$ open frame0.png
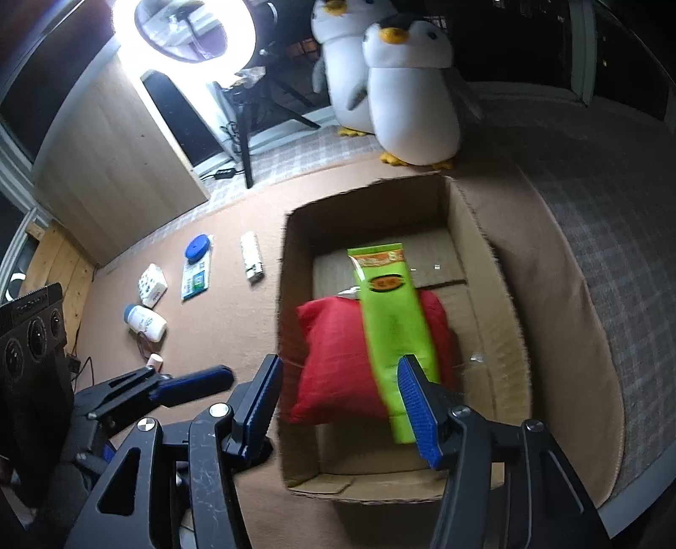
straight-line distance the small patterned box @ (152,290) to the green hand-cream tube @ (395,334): 41.2 centimetres.
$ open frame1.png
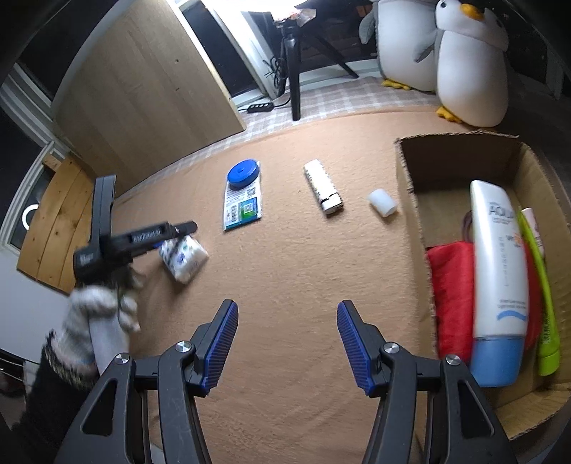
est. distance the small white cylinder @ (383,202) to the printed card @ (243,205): 17.8 centimetres.
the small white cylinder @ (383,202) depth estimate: 20.8 centimetres.
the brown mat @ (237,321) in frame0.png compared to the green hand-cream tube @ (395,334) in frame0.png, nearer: The green hand-cream tube.
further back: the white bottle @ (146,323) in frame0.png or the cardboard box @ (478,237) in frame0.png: The white bottle.
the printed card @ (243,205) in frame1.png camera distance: 29.1 centimetres.
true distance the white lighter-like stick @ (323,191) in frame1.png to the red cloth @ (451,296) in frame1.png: 17.6 centimetres.
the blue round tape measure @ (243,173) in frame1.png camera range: 30.0 centimetres.
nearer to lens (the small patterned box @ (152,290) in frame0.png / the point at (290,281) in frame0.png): The point at (290,281) in frame0.png.
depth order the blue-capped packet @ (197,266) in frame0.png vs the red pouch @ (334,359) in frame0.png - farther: The blue-capped packet.
